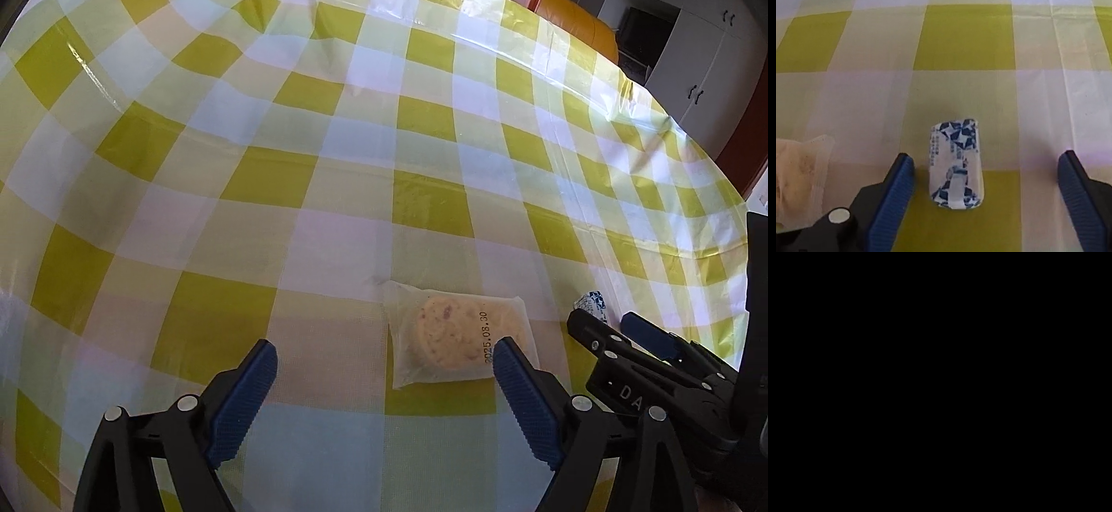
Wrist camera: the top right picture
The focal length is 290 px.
The camera sees the small blue-and-white wrapped candy near (957, 166) at a depth of 111mm.
The physical width of the small blue-and-white wrapped candy near (957, 166) comes out to 21mm.
